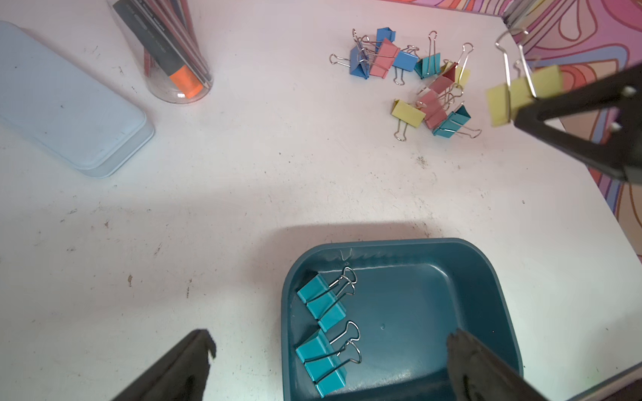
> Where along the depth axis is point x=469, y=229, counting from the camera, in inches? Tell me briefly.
Point x=469, y=229 sits 14.9 inches from the camera.
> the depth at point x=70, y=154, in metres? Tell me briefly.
The estimated depth of point x=70, y=154 from the camera is 0.265 metres.
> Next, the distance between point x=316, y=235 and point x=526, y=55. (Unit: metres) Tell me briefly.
The real-world distance between point x=316, y=235 and point x=526, y=55 is approximately 0.751 metres.
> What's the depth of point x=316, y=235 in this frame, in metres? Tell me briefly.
The estimated depth of point x=316, y=235 from the camera is 0.322 metres.
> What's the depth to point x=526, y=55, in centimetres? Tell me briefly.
The distance from the camera to point x=526, y=55 is 65.2 centimetres.
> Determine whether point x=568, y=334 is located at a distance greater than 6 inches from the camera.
yes
